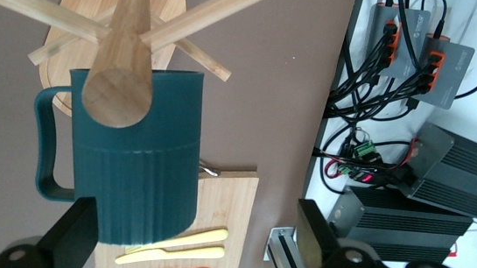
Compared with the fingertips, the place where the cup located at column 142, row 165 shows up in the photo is higher.
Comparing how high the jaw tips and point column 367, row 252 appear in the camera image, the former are higher.
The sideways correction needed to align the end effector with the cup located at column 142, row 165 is 0.026 metres to the left.
